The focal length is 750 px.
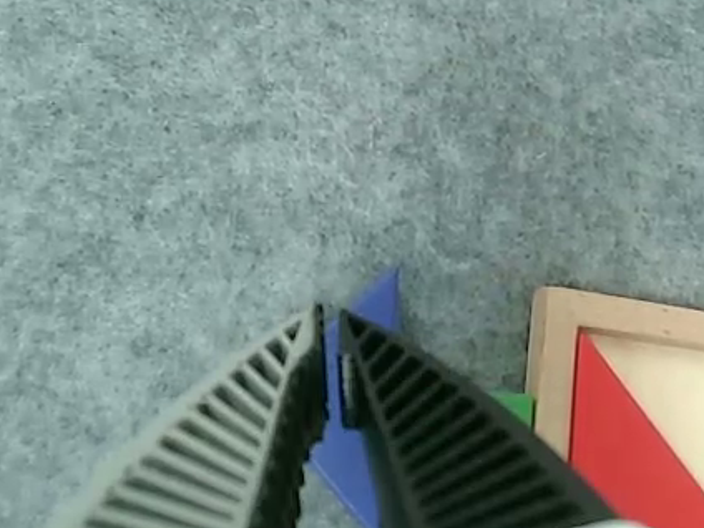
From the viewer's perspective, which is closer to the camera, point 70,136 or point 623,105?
point 70,136

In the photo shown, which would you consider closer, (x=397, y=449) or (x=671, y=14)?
(x=397, y=449)

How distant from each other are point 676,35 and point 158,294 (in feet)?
0.586

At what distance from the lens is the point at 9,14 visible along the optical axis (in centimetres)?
20.6

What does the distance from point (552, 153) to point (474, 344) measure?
0.063 metres

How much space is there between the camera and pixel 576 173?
0.219 m

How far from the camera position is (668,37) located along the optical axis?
0.766ft

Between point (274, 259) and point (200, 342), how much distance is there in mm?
29

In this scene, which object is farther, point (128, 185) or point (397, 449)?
point (128, 185)

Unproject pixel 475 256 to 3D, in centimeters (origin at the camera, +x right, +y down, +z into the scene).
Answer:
(3.5, -0.2, 21.0)

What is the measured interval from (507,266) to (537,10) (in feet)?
0.272

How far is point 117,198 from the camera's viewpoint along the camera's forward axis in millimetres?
200

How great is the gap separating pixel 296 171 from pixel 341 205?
15mm

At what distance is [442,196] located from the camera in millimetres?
212

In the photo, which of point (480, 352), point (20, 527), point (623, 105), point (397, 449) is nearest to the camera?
point (397, 449)

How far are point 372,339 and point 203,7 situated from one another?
13.1cm

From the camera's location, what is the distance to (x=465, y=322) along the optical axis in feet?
0.675

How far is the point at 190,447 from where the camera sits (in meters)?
0.095

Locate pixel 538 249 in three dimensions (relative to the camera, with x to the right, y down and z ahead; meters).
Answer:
(0.054, -0.004, 0.213)

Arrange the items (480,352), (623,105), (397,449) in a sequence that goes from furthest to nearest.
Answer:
(623,105) > (480,352) > (397,449)

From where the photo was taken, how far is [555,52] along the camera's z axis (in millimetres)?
227

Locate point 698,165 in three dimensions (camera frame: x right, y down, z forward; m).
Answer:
(0.108, -0.031, 0.226)

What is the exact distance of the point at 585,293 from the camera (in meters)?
0.201
